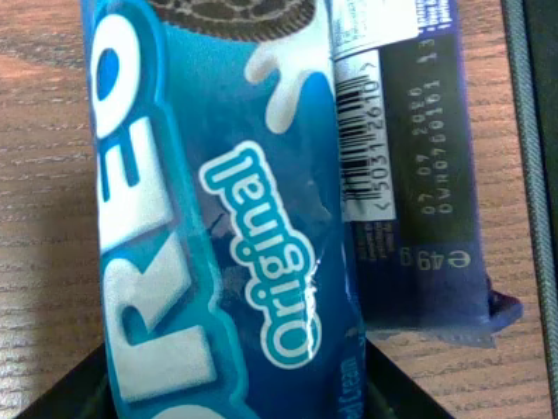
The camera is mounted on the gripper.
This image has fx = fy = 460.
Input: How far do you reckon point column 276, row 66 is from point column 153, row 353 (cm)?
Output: 4.4 cm.
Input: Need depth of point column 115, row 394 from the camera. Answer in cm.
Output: 6.6 cm.
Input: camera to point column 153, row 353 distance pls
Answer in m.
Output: 0.064 m.
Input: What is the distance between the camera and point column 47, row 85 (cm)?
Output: 9.5 cm.
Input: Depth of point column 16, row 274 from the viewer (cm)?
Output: 9.3 cm.
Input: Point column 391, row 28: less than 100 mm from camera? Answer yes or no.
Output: Yes.
